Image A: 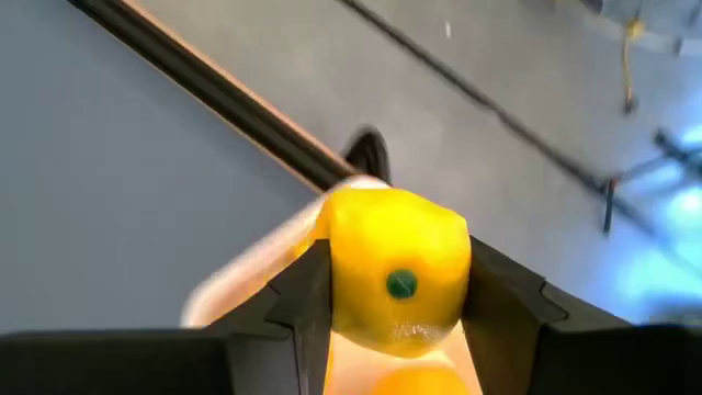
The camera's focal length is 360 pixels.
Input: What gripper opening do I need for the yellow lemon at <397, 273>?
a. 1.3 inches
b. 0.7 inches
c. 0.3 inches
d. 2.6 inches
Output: a. 1.3 inches
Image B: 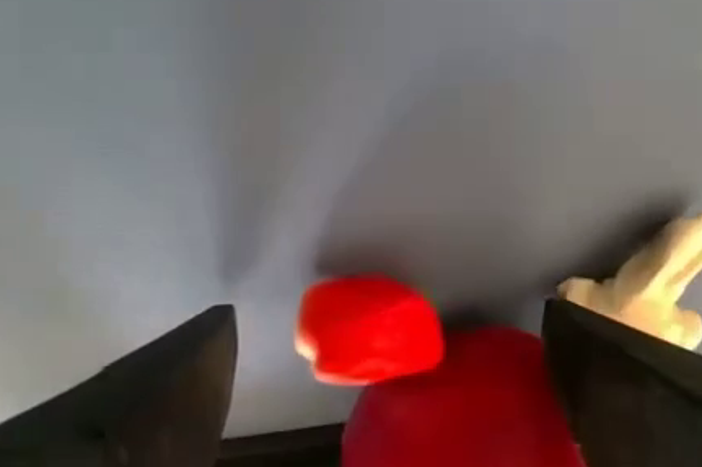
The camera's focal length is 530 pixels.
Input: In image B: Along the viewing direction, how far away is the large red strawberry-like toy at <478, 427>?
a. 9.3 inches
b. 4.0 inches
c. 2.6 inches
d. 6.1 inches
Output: b. 4.0 inches
